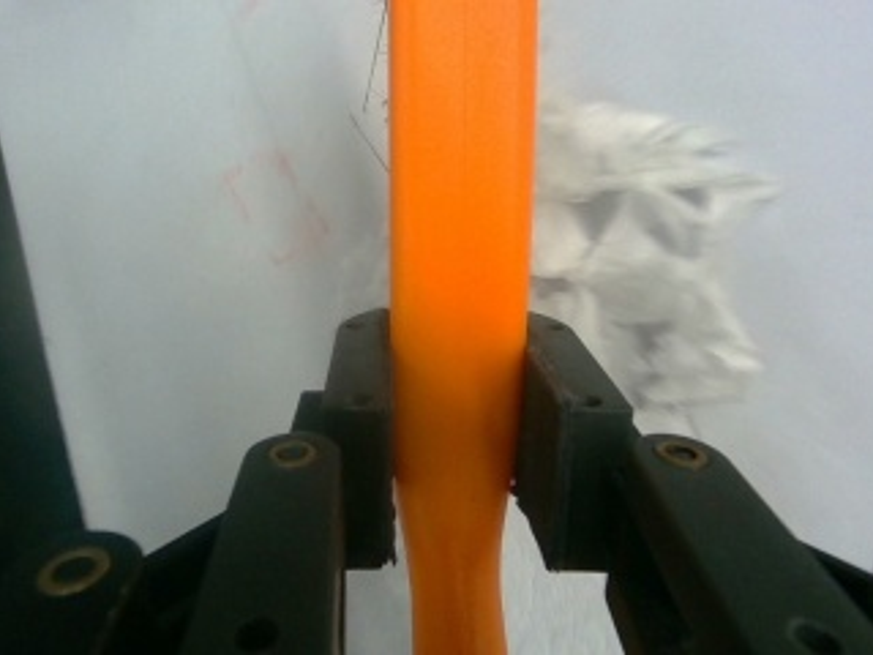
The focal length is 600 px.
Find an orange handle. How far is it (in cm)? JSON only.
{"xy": [459, 39], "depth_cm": 8.0}
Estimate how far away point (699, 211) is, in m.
0.205
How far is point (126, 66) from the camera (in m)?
0.246
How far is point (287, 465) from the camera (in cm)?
7.0
